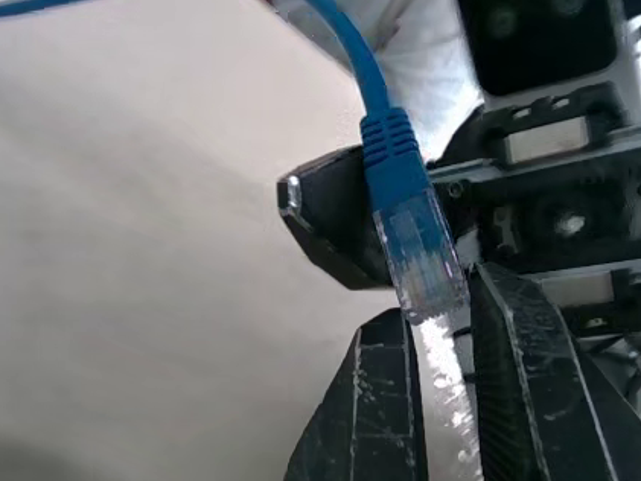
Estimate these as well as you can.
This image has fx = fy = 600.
Which is closer to where the photo was taken from, the spot at [588, 191] or the spot at [96, 218]?
[A] the spot at [96, 218]
[B] the spot at [588, 191]
B
which of the spot at [145, 186] and the spot at [169, 305] does the camera see from farther away
[A] the spot at [169, 305]
[B] the spot at [145, 186]
B
Report the point-to-point distance between the spot at [579, 442] and the spot at [169, 305].
[A] 16.3 cm
[B] 9.5 cm
[C] 28.2 cm
[D] 5.5 cm
A
Need depth of the spot at [579, 442] from the camera.
[A] 22.5 cm
[B] 11.3 cm
[C] 44.7 cm
[D] 5.7 cm
D
Is the spot at [625, 203] or the spot at [497, 478] the nearer one?
[A] the spot at [625, 203]
[B] the spot at [497, 478]
B
Distance between the spot at [96, 218] and the spot at [145, 186] please
[A] 3.3 cm
[B] 1.6 cm
A
